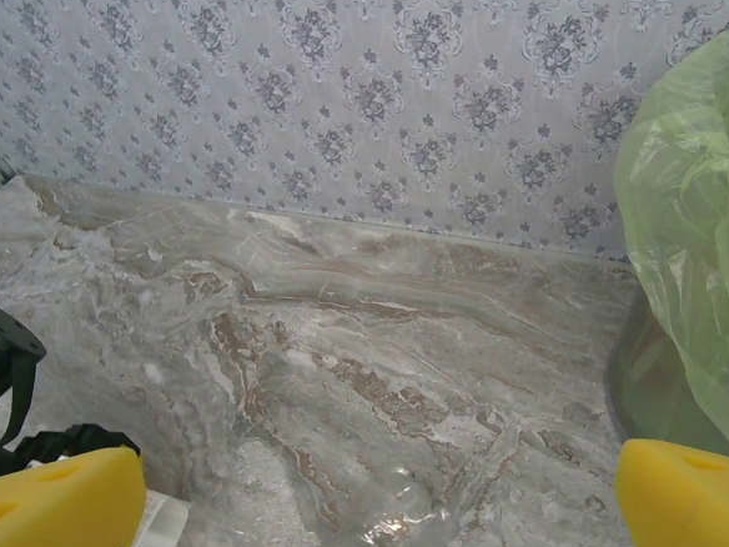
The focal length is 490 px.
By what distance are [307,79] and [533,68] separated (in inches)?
8.91

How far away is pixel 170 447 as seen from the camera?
17.87 inches

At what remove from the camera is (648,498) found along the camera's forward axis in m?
0.08

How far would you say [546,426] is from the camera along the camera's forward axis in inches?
16.89

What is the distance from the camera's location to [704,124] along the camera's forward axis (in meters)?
0.23

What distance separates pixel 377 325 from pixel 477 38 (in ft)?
0.96

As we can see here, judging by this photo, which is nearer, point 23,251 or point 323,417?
point 323,417

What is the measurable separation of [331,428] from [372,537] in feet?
0.33

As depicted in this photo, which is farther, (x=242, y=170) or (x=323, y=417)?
(x=242, y=170)

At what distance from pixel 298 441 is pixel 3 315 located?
251mm

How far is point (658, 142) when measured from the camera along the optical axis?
241mm

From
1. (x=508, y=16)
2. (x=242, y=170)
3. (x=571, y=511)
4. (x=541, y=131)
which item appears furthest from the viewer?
(x=242, y=170)

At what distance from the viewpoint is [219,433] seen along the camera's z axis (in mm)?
458

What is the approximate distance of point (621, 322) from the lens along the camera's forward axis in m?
0.49

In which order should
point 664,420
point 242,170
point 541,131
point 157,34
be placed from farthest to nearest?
point 242,170
point 157,34
point 541,131
point 664,420

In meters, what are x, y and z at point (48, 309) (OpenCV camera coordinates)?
(-0.377, 0.042, 0.582)

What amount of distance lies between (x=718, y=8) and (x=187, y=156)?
0.58 metres

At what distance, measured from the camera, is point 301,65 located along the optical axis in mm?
506

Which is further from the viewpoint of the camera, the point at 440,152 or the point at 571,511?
the point at 440,152

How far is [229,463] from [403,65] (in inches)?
16.03

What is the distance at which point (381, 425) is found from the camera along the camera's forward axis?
17.58 inches

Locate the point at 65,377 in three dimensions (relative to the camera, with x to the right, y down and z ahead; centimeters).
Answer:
(-31.8, 11.1, 51.7)

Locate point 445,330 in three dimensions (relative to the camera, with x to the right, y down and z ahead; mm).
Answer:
(84, 59, 508)
